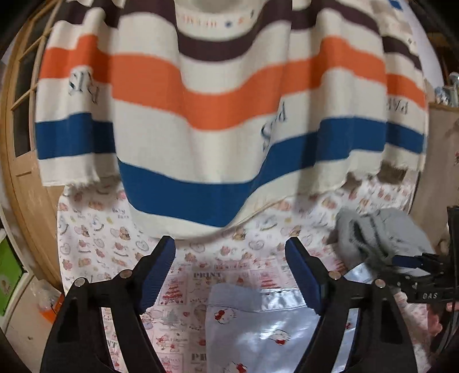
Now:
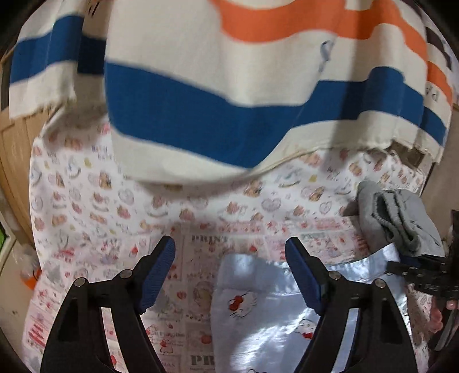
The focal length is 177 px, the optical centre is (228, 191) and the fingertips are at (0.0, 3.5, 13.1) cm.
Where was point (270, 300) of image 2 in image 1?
[248, 314]
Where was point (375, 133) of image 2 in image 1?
[324, 181]
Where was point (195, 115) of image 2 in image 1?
[183, 197]
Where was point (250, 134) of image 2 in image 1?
[220, 204]
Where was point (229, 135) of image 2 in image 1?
[207, 206]
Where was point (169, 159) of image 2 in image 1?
[171, 225]
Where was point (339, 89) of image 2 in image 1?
[298, 142]
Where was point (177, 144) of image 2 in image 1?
[174, 215]
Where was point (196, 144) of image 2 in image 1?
[186, 214]
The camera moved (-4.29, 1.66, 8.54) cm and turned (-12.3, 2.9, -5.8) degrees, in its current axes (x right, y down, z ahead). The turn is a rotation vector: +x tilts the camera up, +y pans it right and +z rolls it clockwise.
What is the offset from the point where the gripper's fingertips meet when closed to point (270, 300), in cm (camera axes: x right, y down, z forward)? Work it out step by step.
Match in image 1: (248, 314)
Lens distortion: too large to triangulate
Estimated depth ~ 15.1 cm
Right of the camera ~ 4.2 cm
Down from the camera ~ 11.0 cm
From the fingertips = (right, down, depth) - fingertips = (4.2, 11.0, 15.1) - (0.0, 3.5, 13.1) = (4.2, 7.5, 2.0) cm
Is that point where the fingertips would close? no
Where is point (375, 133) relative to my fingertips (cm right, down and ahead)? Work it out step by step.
Match in image 1: (324, 181)
Lens distortion: too large to triangulate
Estimated depth ~ 14.9 cm
Right of the camera ~ 17.7 cm
Down from the camera ~ -6.9 cm
From the fingertips = (right, down, depth) - fingertips = (17.7, -6.9, 14.9) - (0.0, 3.5, 13.1) = (17.7, -10.4, 1.8) cm
Is that point where the fingertips would close? no
